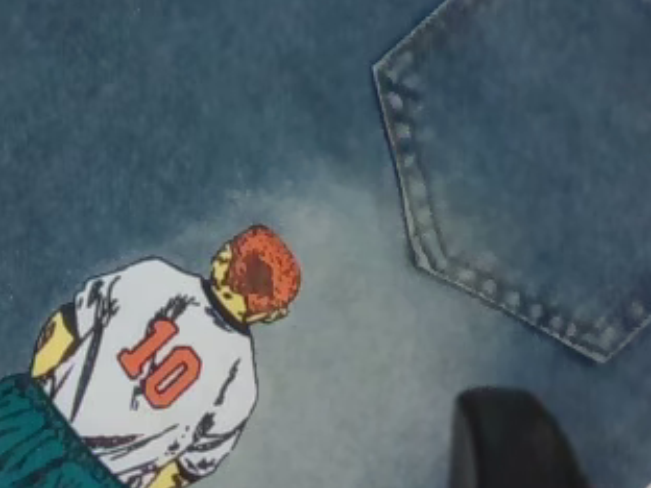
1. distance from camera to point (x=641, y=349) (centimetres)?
43 centimetres
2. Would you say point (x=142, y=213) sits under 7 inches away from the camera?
nope
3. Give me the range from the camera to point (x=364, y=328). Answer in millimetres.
393 millimetres
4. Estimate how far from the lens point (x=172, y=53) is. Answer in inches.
15 inches
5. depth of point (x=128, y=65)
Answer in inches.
15 inches
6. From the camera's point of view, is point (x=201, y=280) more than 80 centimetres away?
nope
